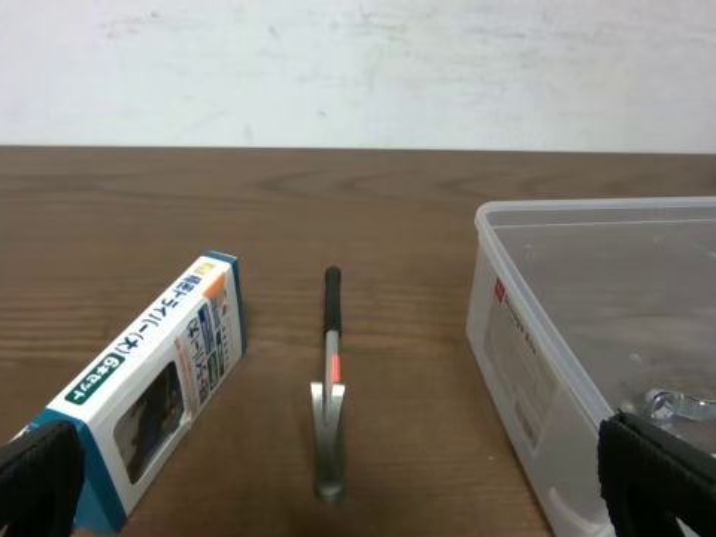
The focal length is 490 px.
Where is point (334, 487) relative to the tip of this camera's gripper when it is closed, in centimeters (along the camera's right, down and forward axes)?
(-1.1, 8.0, 15.7)

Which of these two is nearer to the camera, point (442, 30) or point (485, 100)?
point (442, 30)

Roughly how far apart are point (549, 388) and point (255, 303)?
0.737 ft

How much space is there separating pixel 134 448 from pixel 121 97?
0.462m

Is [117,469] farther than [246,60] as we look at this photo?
No

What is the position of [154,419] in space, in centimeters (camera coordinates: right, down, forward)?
(-10.0, 7.5, 23.8)

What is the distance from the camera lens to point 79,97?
0.550m

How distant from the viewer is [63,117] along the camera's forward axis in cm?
56.2

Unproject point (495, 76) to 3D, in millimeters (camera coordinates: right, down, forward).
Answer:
(162, -225, 566)

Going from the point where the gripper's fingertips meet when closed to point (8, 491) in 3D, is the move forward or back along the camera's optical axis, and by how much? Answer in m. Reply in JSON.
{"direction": "back", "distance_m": 0.025}

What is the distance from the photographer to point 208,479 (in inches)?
10.05

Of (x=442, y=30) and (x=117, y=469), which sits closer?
(x=117, y=469)

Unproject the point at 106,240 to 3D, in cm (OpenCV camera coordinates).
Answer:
(-22.2, -2.4, 42.6)

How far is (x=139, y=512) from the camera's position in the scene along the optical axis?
24.0 cm

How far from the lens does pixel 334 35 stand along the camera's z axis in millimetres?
527

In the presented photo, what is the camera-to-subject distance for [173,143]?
1.940 feet

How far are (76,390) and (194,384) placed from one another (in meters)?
0.074

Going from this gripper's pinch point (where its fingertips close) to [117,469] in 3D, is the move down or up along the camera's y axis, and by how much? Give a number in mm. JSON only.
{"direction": "down", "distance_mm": 56}

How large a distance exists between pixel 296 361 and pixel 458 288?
0.151 m

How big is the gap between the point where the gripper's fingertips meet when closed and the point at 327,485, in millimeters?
177

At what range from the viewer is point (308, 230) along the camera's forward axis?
45.6cm

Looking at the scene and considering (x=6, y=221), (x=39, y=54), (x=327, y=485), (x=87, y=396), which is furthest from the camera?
(x=39, y=54)

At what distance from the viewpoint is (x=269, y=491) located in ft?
0.829

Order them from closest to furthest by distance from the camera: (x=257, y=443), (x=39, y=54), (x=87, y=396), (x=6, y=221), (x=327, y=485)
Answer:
1. (x=87, y=396)
2. (x=327, y=485)
3. (x=257, y=443)
4. (x=6, y=221)
5. (x=39, y=54)

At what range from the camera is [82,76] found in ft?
1.763

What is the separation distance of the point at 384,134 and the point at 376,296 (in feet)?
0.940

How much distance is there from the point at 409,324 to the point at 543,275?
101 mm
